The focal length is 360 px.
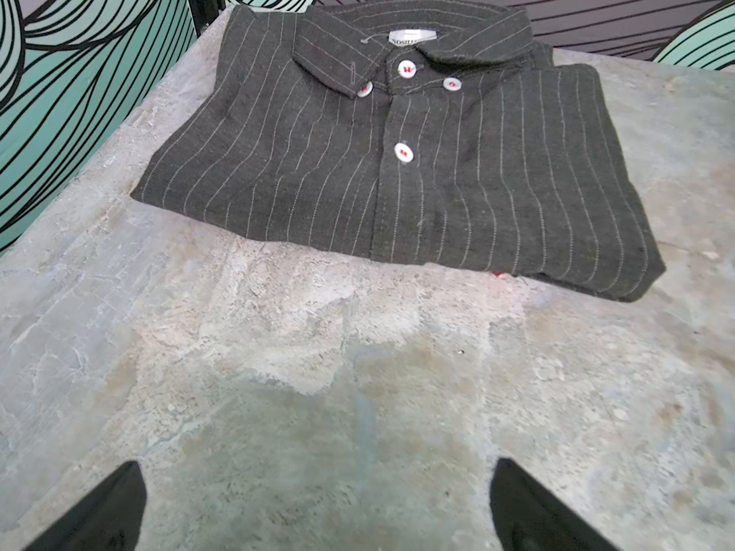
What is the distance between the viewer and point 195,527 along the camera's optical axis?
13.1 cm

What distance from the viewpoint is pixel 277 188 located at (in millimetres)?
190

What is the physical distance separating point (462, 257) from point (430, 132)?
0.254ft

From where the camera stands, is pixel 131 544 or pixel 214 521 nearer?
pixel 131 544

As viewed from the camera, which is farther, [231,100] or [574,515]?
[231,100]

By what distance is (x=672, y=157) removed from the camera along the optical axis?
283mm

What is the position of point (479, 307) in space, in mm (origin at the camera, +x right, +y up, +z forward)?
(58, -16, 201)

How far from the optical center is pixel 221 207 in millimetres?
188

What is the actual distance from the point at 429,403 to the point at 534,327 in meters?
0.070

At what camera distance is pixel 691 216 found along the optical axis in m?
0.254

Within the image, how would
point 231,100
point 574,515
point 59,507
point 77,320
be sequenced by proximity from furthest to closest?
1. point 231,100
2. point 77,320
3. point 59,507
4. point 574,515

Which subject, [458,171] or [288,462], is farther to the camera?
[458,171]

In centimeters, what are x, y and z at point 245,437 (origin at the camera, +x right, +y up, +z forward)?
(-5.3, -6.5, 15.0)

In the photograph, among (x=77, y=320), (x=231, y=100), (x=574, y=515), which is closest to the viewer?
(x=574, y=515)

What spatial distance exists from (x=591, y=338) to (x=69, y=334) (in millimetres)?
263

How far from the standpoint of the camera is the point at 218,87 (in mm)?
228

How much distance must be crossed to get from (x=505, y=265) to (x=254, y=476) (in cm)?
14.9

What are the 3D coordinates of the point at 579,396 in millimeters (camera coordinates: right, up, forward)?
(95, -51, 180)

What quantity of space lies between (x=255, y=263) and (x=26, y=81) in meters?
0.214

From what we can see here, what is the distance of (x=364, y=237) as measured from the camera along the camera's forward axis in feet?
0.621

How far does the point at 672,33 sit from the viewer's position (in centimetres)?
35.9

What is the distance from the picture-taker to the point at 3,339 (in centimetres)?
15.6

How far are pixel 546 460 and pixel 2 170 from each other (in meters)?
0.358
